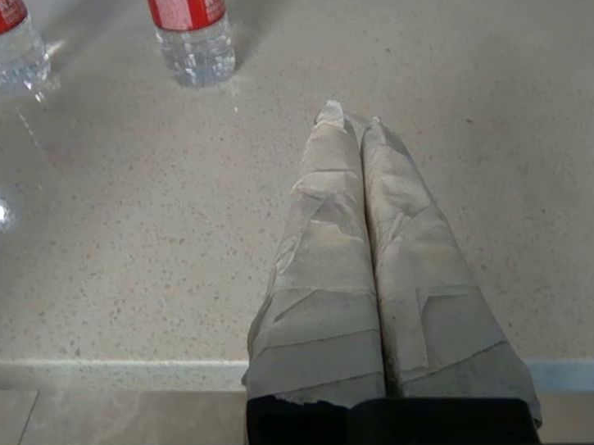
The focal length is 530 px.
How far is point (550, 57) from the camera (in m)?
0.486
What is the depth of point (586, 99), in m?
0.442
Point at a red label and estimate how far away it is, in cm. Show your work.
Position in the image: (184, 11)
Edge pixels: (150, 12), (224, 4)
Apparent size = sqrt((224 - 150)^2 + (12 - 4)^2) = 74 px
True size ≈ 5.9 cm
Depth = focal length * true size / apparent size = 530 * 5.9 / 74 = 42.3 cm
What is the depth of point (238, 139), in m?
0.424
